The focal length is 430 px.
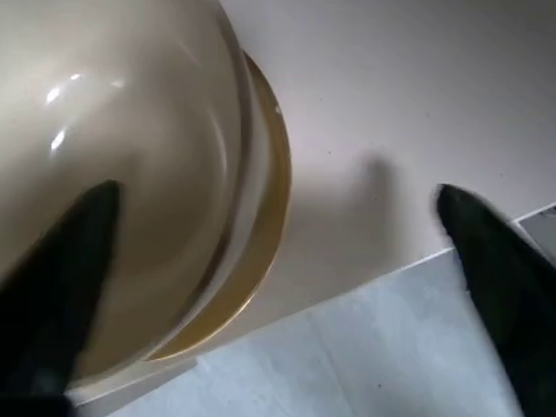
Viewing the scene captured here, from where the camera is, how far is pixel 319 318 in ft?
1.93

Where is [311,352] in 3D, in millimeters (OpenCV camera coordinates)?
(43, 193, 585)

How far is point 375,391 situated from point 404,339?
0.08 meters

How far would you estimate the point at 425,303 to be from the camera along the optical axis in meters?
0.55

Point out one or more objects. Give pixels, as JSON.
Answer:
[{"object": "cream bowl", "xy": [53, 140]}, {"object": "yellow-rimmed dish", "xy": [273, 167]}, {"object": "pale shelf", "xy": [463, 74]}]

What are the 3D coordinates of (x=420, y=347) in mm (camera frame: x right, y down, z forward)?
(172, 170, 544)

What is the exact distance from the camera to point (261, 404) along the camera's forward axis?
1.970 ft

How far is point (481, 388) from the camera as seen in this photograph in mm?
519

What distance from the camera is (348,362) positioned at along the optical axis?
1.867 feet

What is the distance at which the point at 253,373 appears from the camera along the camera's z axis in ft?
2.00

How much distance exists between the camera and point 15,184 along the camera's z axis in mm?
160

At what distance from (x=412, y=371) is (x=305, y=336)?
13.9 centimetres

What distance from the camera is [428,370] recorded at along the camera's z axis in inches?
21.18
